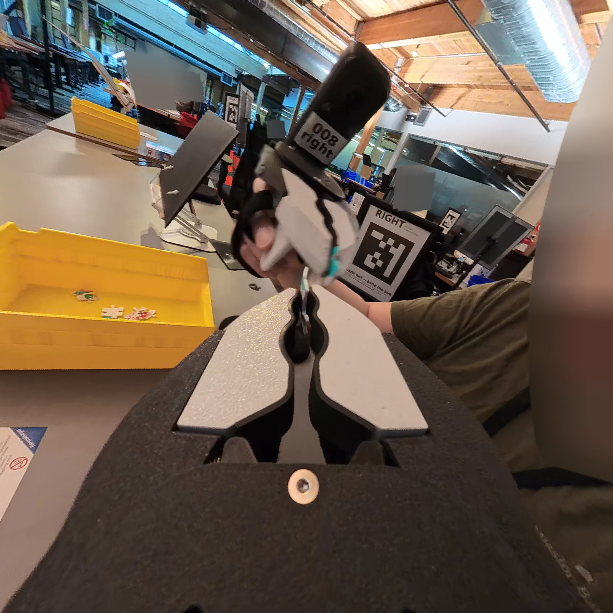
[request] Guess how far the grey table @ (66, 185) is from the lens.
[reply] 83.8cm
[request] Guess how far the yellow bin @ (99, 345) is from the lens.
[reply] 32.7cm
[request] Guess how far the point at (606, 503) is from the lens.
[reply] 22.6cm
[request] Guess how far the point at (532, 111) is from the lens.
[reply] 399.4cm
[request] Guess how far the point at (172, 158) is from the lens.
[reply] 87.6cm
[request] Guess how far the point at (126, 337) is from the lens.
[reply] 33.1cm
